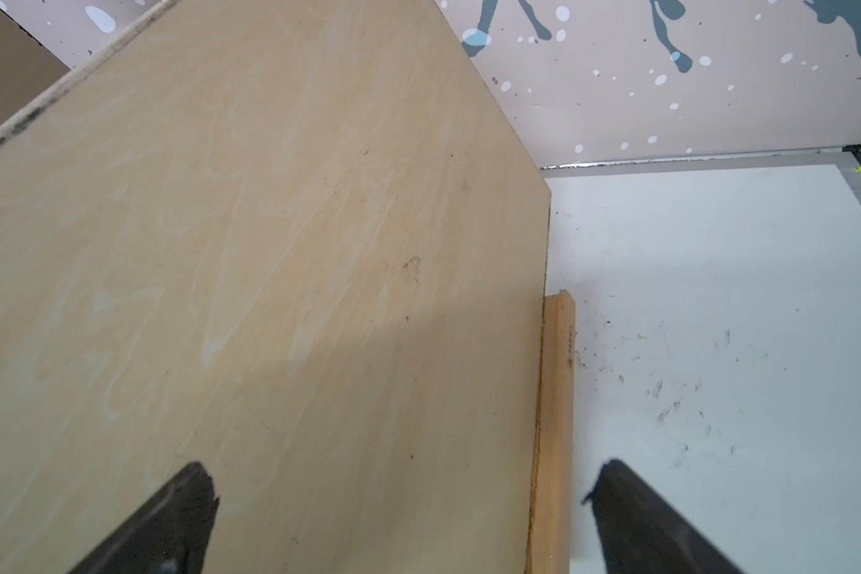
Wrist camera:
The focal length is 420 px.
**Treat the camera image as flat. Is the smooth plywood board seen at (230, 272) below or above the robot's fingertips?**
Above

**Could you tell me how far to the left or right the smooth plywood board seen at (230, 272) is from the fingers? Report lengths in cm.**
6.1 cm left

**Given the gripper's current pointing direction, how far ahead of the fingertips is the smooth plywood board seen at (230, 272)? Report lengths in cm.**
About 6.2 cm

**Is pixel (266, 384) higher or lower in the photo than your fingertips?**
Higher

